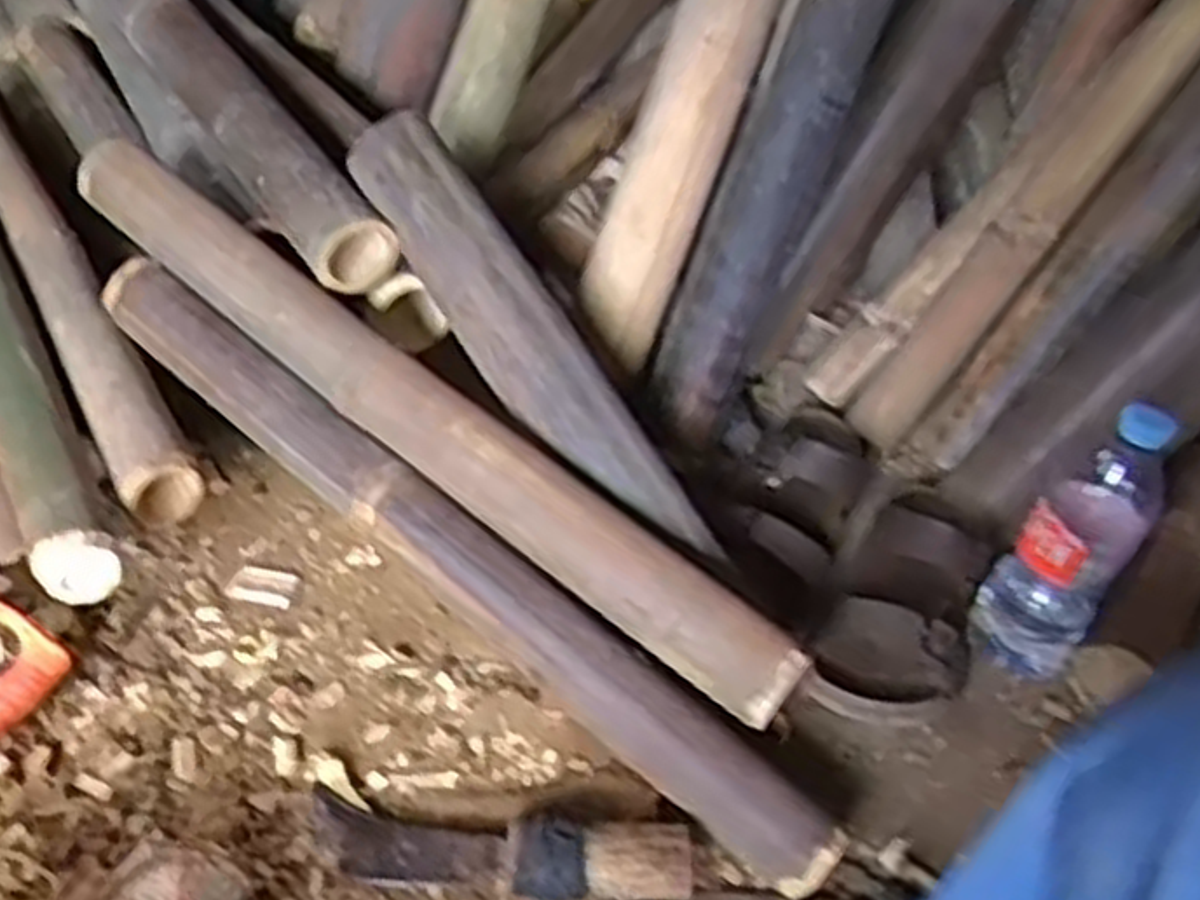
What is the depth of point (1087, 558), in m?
0.859
